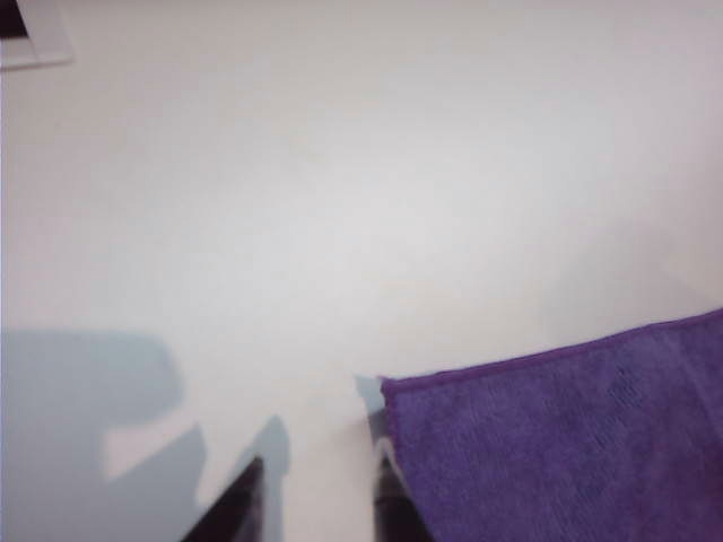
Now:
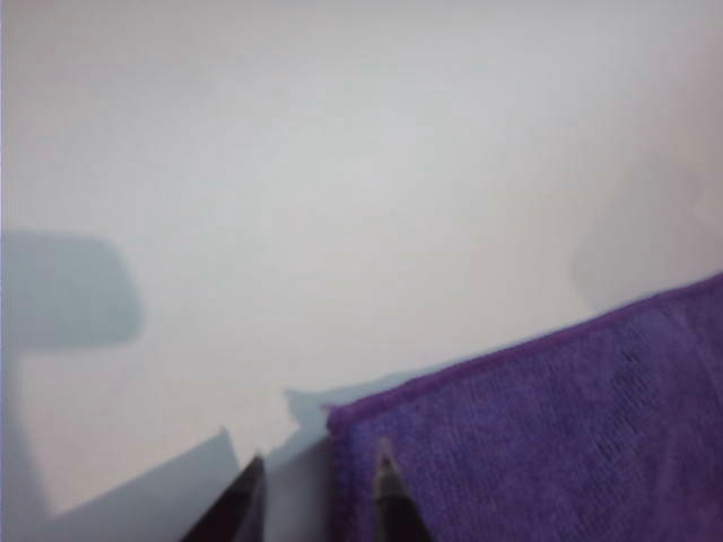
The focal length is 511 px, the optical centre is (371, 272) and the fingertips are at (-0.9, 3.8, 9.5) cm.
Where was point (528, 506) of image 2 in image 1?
[535, 475]
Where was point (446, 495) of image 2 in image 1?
[469, 458]
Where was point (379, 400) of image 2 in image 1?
[418, 381]
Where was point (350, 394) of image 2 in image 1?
[399, 373]
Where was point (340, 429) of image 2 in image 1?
[390, 394]
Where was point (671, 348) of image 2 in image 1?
[660, 365]
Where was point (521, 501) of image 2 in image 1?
[529, 471]
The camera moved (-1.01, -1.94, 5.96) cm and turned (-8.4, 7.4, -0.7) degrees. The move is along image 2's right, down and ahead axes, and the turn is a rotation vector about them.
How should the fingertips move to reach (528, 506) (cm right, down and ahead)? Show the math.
Match in image 1: (535, 475)
Lens distortion: small
Without the rotation = (535, 475) rotated by (8.4, -7.4, 0.7) degrees = (457, 389)
Parallax in y = 389 − 506 = -117 px
Pixels from centre = 389 − 272 = 117 px
Depth = (focal length × move down − pixels from centre × move ahead) ÷ parallax = (511 × (-1.94) − 117 × 5.96) ÷ (-117) = (-991.34 − 697.32) ÷ (-117) = -1688.66 ÷ (-117) = 14.4 cm
Right of the camera = (x − centre x) × depth ÷ focal length = (528 − 371) × 14.4 ÷ 511 = 4.4 cm
Down from the camera = (y − centre y) × depth ÷ focal length = (506 − 272) × 14.4 ÷ 511 = 6.6 cm
Offset = (right, down, depth) − fingertips = (4.4, 6.6, 14.4) − (-0.9, 3.8, 9.5) = (5.3, 2.8, 4.9) cm
Would closing now pinch that exact spot? no
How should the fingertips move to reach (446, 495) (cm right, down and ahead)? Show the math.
Match in image 1: (469, 458)
Lens distortion: small
Without the rotation = (469, 458) rotated by (8.4, -7.4, 0.7) degrees = (397, 375)
Parallax in y = 375 − 495 = -120 px
Pixels from centre = 375 − 272 = 103 px
Depth = (focal length × move down − pixels from centre × move ahead) ÷ parallax = (511 × (-1.94) − 103 × 5.96) ÷ (-120) = (-991.34 − 613.88) ÷ (-120) = -1605.22 ÷ (-120) = 13.4 cm
Right of the camera = (x − centre x) × depth ÷ focal length = (446 − 371) × 13.4 ÷ 511 = 2.0 cm
Down from the camera = (y − centre y) × depth ÷ focal length = (495 − 272) × 13.4 ÷ 511 = 5.8 cm
Offset = (right, down, depth) − fingertips = (2.0, 5.8, 13.4) − (-0.9, 3.8, 9.5) = (2.9, 2.0, 3.9) cm
Would closing now pinch that exact spot? no
